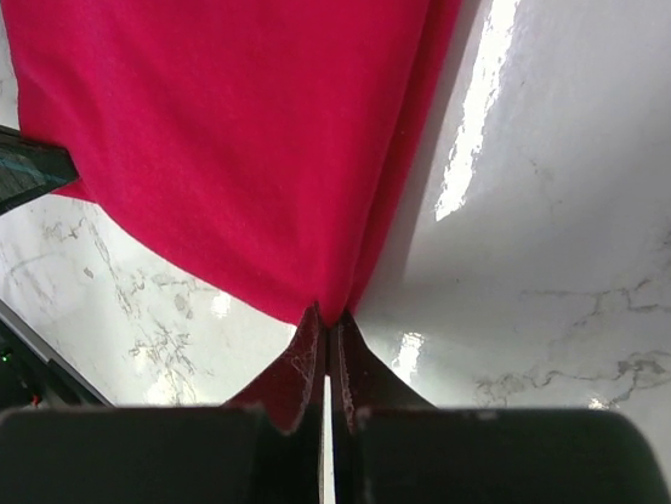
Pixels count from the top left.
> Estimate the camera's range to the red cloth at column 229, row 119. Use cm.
approximately 13.8 cm
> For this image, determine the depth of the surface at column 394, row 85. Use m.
approximately 0.104 m
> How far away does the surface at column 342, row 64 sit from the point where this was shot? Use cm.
approximately 10.9 cm
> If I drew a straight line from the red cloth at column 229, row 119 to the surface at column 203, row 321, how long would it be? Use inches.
approximately 4.2 in
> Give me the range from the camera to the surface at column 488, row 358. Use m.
approximately 0.126 m
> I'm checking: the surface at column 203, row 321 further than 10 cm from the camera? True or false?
true
